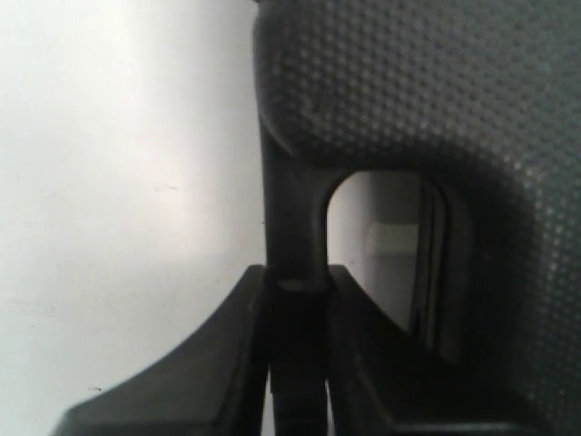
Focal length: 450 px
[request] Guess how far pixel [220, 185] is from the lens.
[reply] The camera is 0.131 m from pixel [220, 185].
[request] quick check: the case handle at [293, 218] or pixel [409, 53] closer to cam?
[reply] Pixel [409, 53] sits closer.
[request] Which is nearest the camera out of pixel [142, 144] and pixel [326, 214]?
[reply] Pixel [326, 214] is nearer the lens.
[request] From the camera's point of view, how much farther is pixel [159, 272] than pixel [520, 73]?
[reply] About 0.075 m.
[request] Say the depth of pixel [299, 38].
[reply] Pixel [299, 38] sits about 0.065 m away.
